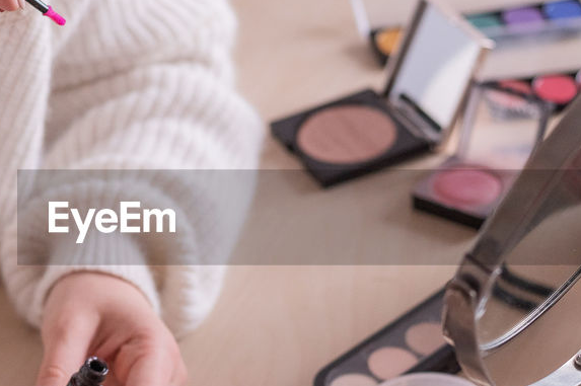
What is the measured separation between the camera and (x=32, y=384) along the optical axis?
0.75 meters

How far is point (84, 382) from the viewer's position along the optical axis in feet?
2.14

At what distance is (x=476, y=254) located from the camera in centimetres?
41

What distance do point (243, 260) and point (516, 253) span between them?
424 mm

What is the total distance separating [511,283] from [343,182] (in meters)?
0.46

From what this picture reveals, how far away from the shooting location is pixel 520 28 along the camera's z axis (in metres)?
1.02

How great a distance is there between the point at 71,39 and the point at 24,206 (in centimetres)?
13

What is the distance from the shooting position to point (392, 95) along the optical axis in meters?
0.96

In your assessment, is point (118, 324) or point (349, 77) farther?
point (349, 77)

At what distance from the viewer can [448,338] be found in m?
0.44

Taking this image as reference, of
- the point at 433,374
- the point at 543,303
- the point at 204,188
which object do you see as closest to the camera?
the point at 543,303

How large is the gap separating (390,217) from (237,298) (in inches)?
5.1

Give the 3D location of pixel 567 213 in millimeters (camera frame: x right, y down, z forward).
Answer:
(95, 7, 444)

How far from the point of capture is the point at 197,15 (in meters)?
0.93

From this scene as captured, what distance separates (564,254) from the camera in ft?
1.56

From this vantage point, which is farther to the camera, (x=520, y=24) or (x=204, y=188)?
(x=520, y=24)

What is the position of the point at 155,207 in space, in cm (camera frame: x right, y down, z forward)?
(-9, 1, 84)

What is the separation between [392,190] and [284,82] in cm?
16

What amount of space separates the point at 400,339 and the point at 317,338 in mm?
52

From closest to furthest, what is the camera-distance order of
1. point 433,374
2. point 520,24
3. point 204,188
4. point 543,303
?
point 543,303
point 433,374
point 204,188
point 520,24

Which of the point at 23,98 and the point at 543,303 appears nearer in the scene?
the point at 543,303

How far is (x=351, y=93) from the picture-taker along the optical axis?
979 mm

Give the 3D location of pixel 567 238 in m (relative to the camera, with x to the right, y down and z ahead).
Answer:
(0.10, 0.02, 0.47)
